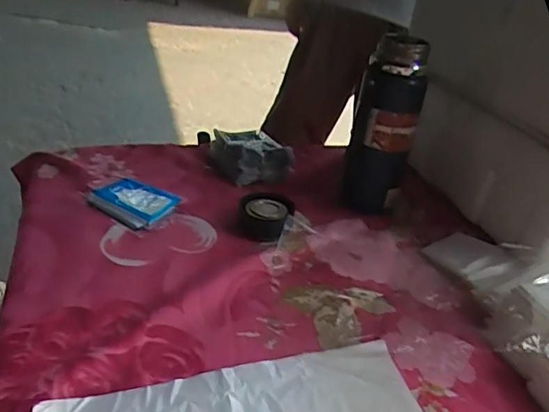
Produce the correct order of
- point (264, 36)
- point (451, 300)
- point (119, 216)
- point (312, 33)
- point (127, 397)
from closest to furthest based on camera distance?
point (127, 397) < point (451, 300) < point (119, 216) < point (312, 33) < point (264, 36)

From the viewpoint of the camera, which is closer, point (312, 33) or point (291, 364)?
point (291, 364)

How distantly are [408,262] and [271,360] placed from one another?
22.6 cm

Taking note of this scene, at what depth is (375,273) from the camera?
23.48 inches

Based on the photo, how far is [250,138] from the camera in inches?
28.39

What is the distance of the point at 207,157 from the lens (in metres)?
0.737

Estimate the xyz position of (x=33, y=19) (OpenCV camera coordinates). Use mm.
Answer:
(-631, -488, 1395)

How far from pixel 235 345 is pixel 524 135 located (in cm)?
39.8

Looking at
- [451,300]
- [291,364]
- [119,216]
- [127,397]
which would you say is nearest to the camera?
[127,397]

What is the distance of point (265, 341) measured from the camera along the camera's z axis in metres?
0.491

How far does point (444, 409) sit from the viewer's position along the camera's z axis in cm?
45.5

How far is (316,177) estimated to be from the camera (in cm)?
76.2

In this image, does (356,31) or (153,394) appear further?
(356,31)

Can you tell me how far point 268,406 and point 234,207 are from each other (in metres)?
0.273

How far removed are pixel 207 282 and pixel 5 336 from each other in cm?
18.6

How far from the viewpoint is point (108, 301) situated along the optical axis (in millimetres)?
511

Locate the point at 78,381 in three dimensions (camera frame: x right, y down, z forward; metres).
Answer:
(-0.158, 0.142, 0.432)

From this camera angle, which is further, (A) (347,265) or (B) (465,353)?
(A) (347,265)

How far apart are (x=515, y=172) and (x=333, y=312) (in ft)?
0.928

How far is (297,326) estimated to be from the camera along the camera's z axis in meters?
0.512

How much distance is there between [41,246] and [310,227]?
0.301 m

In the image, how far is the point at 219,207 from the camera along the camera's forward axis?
0.656 m

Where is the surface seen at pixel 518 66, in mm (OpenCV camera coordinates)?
(267, -153, 584)
